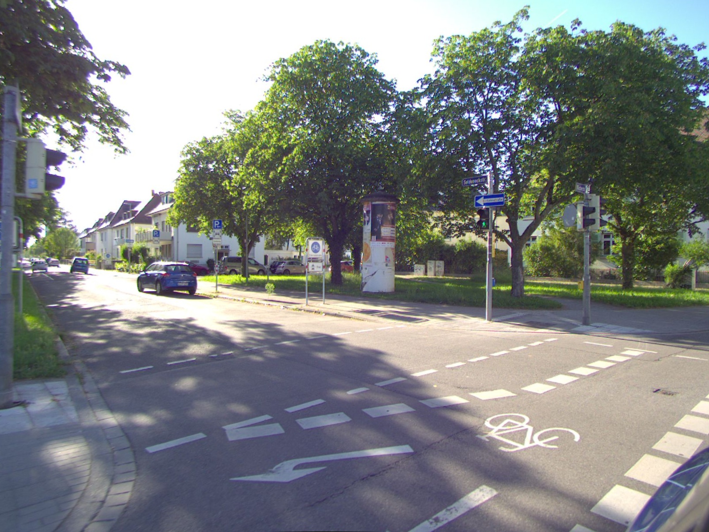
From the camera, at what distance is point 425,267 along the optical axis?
43.4 metres

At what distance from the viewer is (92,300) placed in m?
16.2

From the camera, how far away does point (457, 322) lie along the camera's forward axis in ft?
36.0

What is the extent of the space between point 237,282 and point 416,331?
1788cm

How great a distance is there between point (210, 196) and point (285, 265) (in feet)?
49.3

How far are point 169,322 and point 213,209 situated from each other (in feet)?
63.0

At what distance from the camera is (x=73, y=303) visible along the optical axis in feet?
49.3

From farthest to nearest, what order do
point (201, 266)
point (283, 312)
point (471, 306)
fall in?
point (201, 266) > point (471, 306) > point (283, 312)

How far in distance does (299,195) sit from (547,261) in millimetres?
23180

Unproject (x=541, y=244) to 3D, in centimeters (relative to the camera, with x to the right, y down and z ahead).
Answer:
(1411, -158, 3435)

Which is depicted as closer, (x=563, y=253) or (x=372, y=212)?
(x=372, y=212)

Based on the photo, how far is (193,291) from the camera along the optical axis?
1993cm

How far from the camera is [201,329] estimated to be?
9.34m

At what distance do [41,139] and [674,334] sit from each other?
11684 mm

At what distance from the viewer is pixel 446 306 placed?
13.6 meters

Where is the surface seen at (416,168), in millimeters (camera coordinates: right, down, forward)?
(2068, -3145, 14935)

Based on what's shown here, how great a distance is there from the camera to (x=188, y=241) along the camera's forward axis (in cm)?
4829

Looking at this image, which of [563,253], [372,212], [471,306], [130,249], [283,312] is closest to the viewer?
[283,312]

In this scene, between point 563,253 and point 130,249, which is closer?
point 563,253

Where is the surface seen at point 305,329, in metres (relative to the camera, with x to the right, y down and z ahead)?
(-1.04, 1.29, 9.26)

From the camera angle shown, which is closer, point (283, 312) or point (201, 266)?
point (283, 312)

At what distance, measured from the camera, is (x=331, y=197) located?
22792 mm

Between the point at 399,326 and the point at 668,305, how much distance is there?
9926mm
